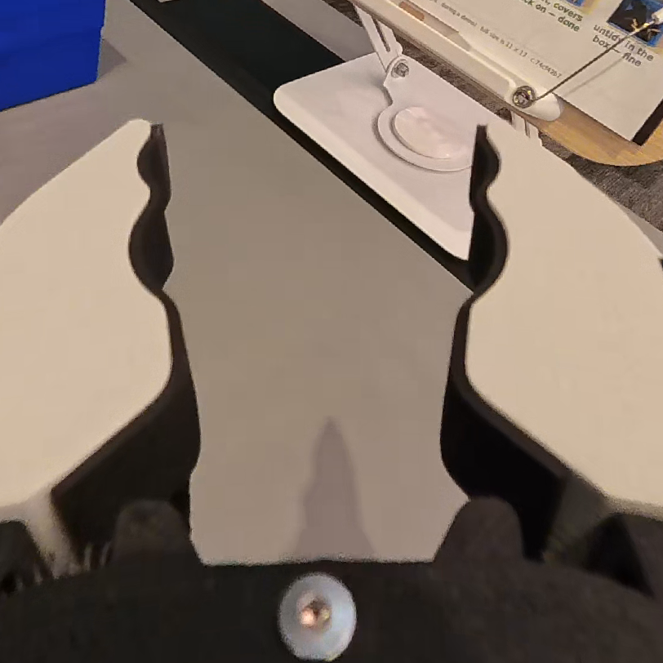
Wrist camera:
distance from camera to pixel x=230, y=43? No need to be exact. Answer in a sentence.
The depth is 0.54 meters.

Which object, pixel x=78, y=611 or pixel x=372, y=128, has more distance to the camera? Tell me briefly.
Pixel x=372, y=128, I'd say.

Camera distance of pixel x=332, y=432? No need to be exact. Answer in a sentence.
Its depth is about 0.36 meters.

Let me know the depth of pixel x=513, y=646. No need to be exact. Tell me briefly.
0.06 meters, roughly.

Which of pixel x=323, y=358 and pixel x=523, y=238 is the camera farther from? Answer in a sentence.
Pixel x=323, y=358 sits farther back.

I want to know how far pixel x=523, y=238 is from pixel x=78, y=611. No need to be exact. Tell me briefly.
Somewhere around 0.07 meters.

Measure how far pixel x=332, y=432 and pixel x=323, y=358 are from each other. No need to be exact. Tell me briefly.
Estimated: 0.04 meters.

